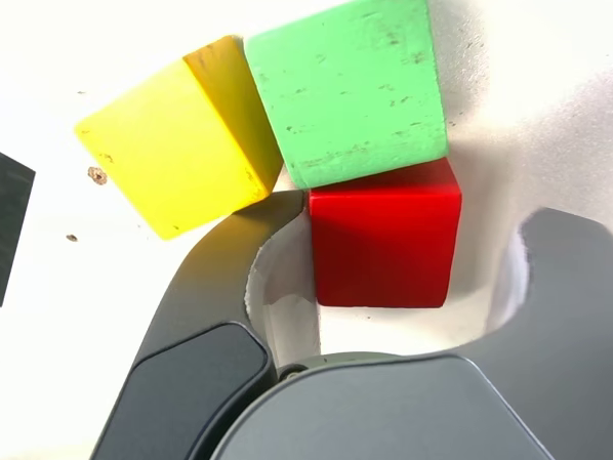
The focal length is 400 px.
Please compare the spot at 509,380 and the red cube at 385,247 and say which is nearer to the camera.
Pretty sure it's the spot at 509,380.

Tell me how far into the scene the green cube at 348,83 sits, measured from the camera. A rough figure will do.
The camera is 9 centimeters from the green cube at 348,83.

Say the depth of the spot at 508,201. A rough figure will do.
Roughly 14 centimeters.

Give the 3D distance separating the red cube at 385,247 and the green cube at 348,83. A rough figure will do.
Around 4 centimeters.

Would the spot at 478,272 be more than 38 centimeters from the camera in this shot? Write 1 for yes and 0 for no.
0

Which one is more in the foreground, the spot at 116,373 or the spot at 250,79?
Should be the spot at 250,79.

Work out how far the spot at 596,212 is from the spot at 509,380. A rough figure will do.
About 12 centimeters apart.

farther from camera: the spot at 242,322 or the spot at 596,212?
It would be the spot at 596,212.

